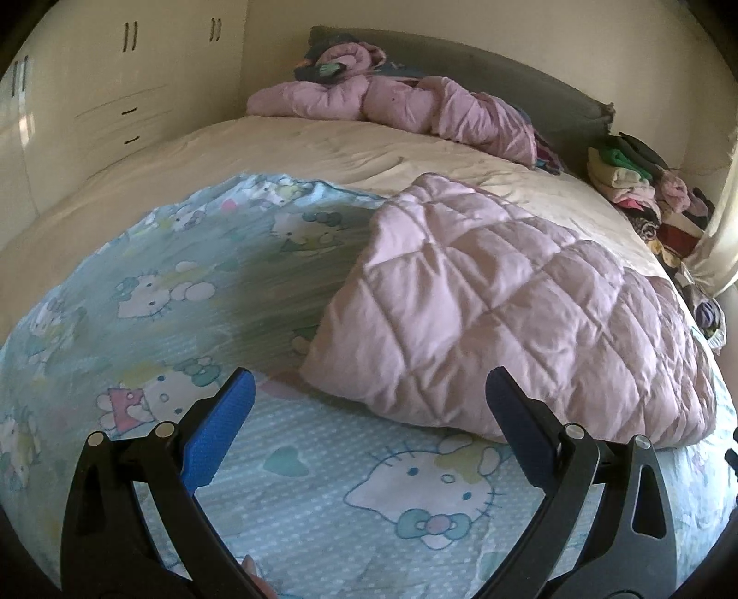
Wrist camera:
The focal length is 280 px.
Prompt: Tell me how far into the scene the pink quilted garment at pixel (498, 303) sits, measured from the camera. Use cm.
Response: 18.3 centimeters

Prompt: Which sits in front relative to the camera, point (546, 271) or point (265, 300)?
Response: Point (546, 271)

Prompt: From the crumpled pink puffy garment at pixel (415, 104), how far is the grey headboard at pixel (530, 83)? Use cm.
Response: 99.8 centimeters

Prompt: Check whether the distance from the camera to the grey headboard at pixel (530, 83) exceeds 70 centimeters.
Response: Yep

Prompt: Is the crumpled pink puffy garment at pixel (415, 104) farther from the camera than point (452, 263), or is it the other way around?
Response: The crumpled pink puffy garment at pixel (415, 104)

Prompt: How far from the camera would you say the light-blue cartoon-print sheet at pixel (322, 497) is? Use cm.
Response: 14.5 centimeters

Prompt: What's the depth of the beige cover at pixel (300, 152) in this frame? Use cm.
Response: 66.7 centimeters

